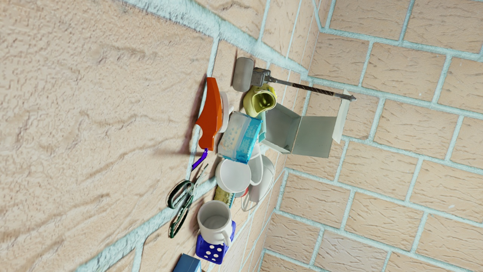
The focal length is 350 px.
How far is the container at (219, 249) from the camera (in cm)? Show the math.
Endpoints: (232, 220), (216, 263)
Physical size ≈ 13.9 cm
Apparent size = √((232 - 216)² + (263 - 220)²) = 46 px
Depth = focal length · physical size / apparent size = 350 · 13.9 / 46 = 105.8 cm
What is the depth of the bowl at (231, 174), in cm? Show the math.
Endpoints: (215, 175), (251, 175)
Physical size ≈ 10.4 cm
Apparent size = 251 - 215 = 36 px
Depth = focal length · physical size / apparent size = 350 · 10.4 / 36 = 101.1 cm
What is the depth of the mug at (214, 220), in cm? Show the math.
Endpoints: (214, 200), (214, 244)
Physical size ≈ 12.3 cm
Apparent size = 244 - 200 = 44 px
Depth = focal length · physical size / apparent size = 350 · 12.3 / 44 = 97.8 cm
